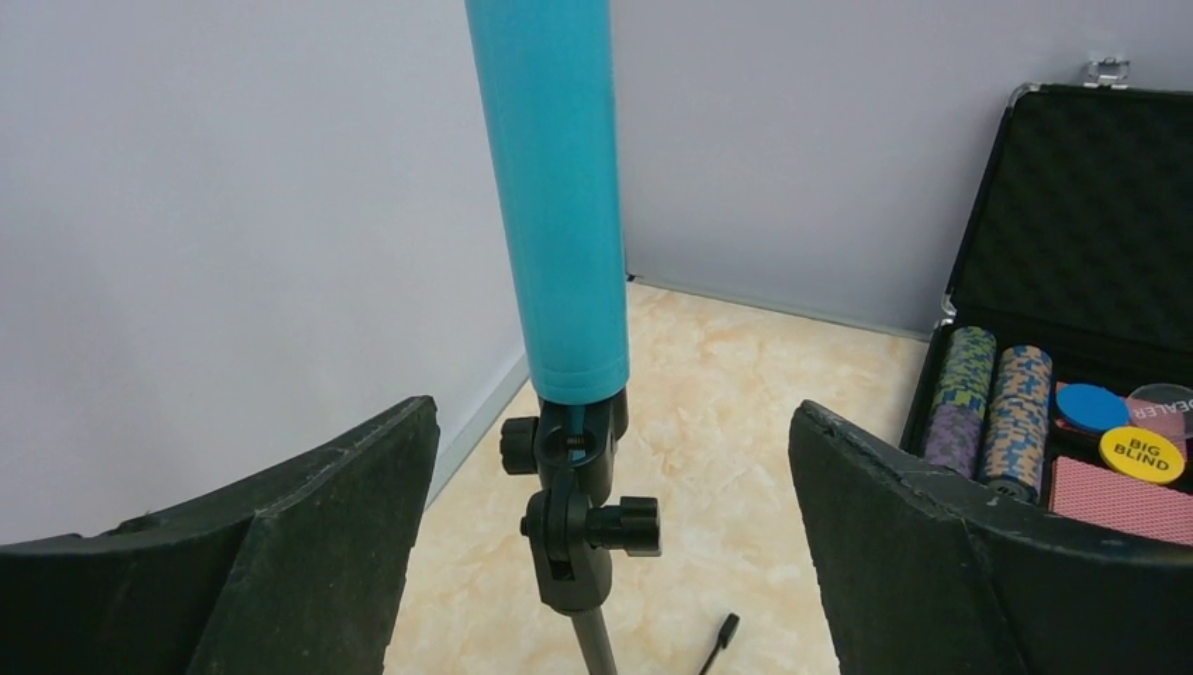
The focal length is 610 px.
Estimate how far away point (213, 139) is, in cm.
33.7
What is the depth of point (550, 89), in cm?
14.0
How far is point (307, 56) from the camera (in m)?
0.375
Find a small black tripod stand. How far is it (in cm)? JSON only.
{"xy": [557, 443], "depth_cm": 17.8}
